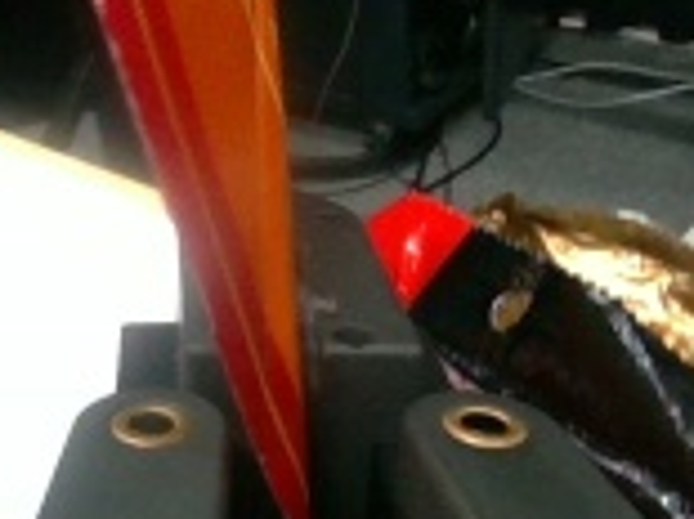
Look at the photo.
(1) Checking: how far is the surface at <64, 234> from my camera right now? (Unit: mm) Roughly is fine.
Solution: ~629 millimetres
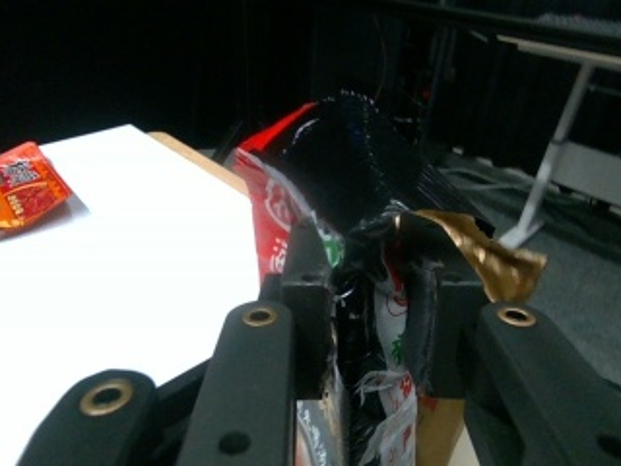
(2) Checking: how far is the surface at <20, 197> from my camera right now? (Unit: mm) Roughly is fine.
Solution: ~490 millimetres
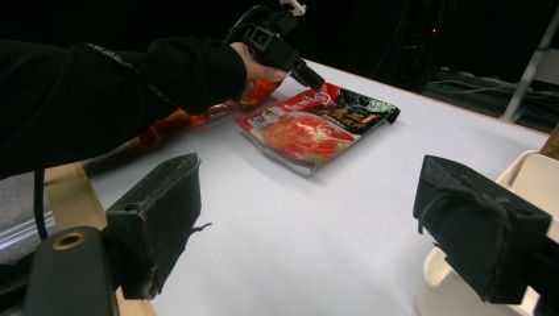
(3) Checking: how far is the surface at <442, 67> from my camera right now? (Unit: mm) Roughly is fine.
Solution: ~2103 millimetres
